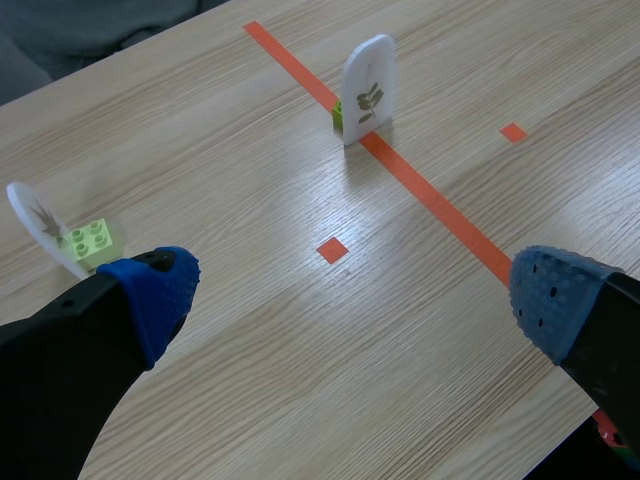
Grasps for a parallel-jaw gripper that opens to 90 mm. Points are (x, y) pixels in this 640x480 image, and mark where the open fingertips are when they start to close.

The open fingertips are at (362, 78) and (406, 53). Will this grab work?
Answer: No

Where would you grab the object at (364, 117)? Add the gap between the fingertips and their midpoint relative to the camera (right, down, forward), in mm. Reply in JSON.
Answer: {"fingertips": [[324, 98], [410, 56]], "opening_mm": 87, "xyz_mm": [38, -146, 334]}

